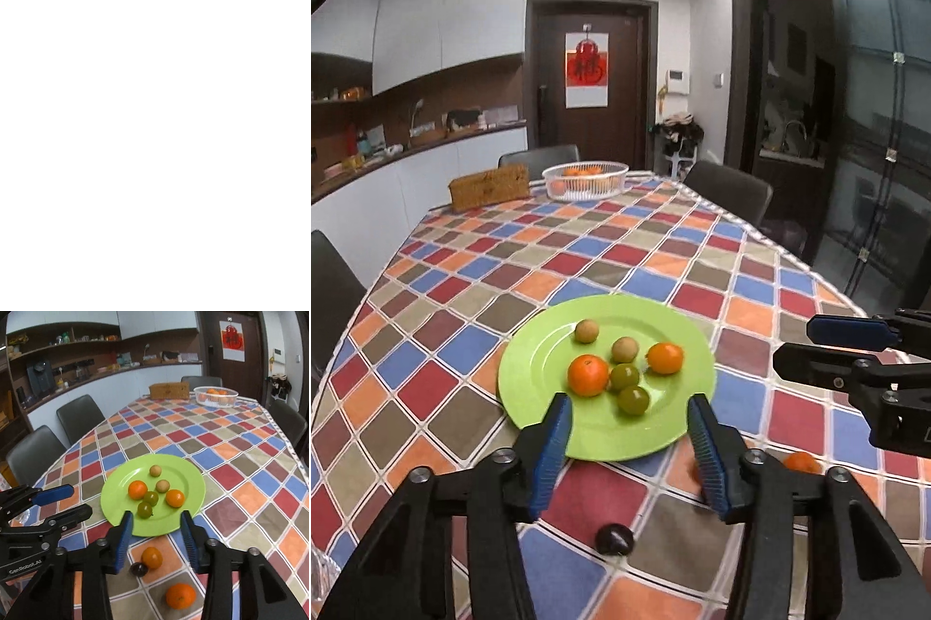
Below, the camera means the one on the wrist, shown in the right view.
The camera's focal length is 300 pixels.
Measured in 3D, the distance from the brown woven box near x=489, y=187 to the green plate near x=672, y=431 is 85 cm.
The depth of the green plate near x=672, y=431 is 23 cm.
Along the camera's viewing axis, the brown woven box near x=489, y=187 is 78 cm out.
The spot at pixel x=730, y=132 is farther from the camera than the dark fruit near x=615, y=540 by 142 cm.
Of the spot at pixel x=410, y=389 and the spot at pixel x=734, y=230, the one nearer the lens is the spot at pixel x=410, y=389.
